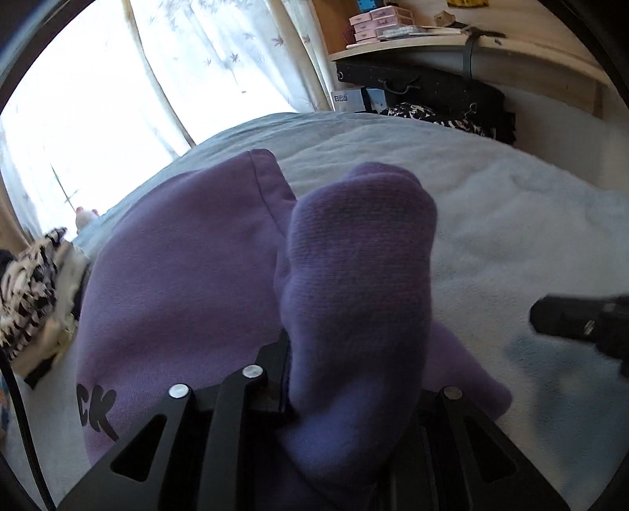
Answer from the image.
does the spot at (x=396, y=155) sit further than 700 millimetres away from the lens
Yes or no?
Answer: No
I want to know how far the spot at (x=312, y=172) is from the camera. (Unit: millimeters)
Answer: Approximately 381 millimetres
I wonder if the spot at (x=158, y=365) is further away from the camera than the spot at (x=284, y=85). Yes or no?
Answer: No
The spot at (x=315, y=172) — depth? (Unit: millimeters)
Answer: Approximately 379 millimetres
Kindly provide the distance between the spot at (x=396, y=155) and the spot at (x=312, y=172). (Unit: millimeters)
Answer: Approximately 146 millimetres
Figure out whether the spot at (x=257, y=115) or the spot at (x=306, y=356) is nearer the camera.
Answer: The spot at (x=306, y=356)
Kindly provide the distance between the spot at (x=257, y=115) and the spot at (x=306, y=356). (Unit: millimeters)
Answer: Approximately 1301 millimetres
